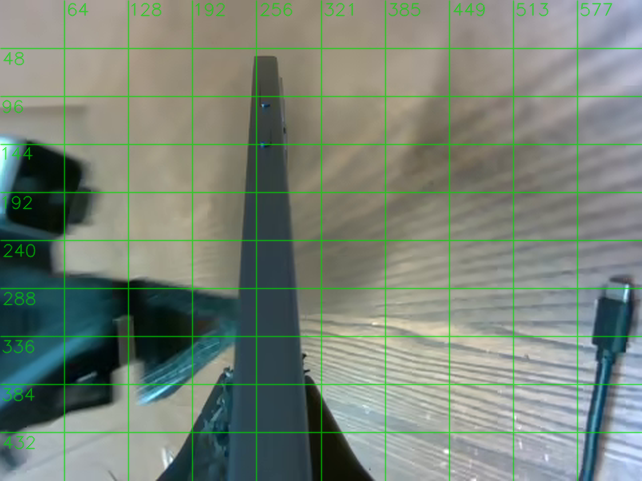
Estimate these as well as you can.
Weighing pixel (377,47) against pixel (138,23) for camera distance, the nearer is pixel (377,47).
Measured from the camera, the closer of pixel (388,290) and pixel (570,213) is pixel (570,213).
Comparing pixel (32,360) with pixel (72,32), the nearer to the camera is pixel (32,360).
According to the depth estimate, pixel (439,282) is 25 centimetres from the camera.
